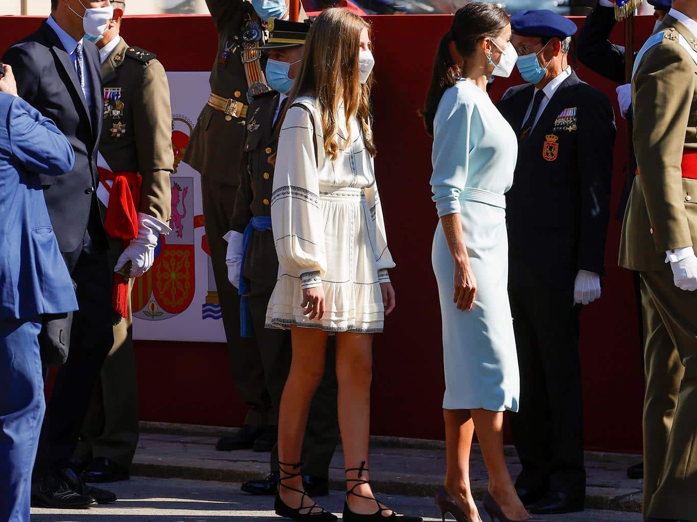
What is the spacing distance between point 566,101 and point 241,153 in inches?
83.3

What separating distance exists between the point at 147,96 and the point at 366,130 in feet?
6.18

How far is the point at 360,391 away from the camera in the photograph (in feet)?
40.0

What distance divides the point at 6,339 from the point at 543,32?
4.01 m

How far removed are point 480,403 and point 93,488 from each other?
7.48ft

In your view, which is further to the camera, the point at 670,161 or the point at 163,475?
the point at 163,475

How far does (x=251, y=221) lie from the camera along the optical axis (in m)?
13.5

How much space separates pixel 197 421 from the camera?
16488mm

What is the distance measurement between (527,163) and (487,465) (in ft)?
5.99

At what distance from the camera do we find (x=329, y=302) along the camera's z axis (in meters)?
11.9

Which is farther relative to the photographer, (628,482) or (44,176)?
(628,482)

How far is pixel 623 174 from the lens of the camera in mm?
14334

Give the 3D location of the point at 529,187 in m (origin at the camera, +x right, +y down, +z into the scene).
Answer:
(0.78, -0.32, 13.20)

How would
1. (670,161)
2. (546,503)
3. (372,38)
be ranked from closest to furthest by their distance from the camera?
(670,161) < (546,503) < (372,38)

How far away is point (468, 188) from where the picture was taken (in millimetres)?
11741

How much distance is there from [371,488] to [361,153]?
2.17 metres

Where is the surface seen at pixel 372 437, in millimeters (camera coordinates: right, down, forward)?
(121, 906, 15730)

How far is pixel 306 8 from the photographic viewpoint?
16.4 meters

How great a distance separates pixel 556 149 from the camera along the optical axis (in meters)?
13.1

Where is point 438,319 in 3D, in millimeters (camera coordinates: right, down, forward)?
(450, 291, 15305)

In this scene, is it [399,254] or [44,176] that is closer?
[44,176]

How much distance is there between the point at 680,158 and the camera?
10.8m

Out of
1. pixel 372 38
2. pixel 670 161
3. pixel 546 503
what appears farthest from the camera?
pixel 372 38
